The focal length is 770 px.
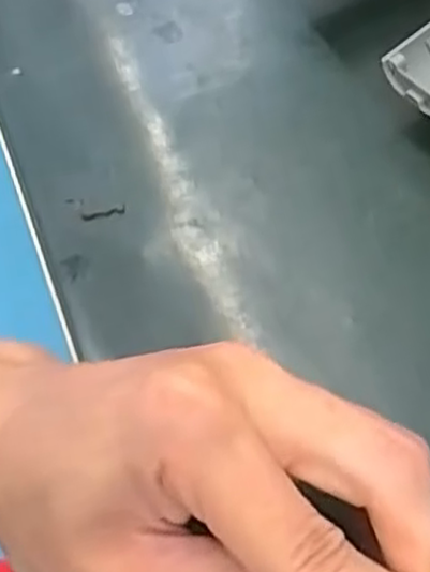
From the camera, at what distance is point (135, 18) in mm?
348

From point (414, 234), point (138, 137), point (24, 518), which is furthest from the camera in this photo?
point (138, 137)

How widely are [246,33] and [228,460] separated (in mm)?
218

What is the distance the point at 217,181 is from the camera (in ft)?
0.98

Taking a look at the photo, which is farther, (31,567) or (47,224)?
(47,224)

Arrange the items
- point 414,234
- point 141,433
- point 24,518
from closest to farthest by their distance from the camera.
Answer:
point 141,433 < point 24,518 < point 414,234

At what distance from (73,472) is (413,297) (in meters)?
0.13

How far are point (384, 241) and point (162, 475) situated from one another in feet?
0.44

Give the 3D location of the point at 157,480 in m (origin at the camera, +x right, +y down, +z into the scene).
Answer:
(-0.012, 0.042, 0.181)

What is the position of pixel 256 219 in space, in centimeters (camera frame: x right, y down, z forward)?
(1.6, -2.6, 28.9)

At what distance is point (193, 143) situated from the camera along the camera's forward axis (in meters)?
0.31

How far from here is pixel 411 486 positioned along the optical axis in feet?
0.56

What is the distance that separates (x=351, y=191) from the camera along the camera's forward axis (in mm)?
287

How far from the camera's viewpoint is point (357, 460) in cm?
17.4

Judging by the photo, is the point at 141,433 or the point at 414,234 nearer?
the point at 141,433

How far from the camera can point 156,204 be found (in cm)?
29.8

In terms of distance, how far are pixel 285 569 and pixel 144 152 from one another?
0.605ft

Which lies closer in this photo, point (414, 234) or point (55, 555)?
point (55, 555)

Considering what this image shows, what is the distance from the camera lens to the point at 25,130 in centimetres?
32.5

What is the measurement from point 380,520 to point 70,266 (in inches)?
6.37

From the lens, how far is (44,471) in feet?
0.63

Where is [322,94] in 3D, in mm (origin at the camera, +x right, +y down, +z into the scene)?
(45, -81, 315)

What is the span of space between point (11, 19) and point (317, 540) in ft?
0.92
